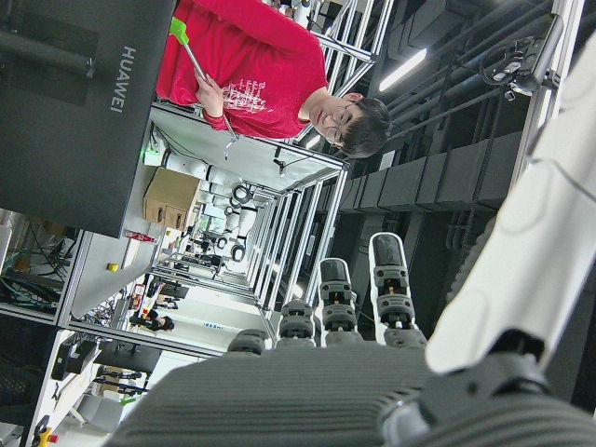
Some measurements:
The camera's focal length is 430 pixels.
Depth estimate for the spot at [291, 355], please.
[A] 227 millimetres
[B] 117 millimetres
[C] 60 millimetres
Answer:
[B] 117 millimetres
Is the spot at [27, 206] nearer the camera than the spot at [240, 123] is?
[A] No
[B] Yes
Answer:
[B] Yes
Please report the distance between the lens and the spot at [544, 153].
[A] 59 millimetres
[B] 102 millimetres
Answer:
[B] 102 millimetres
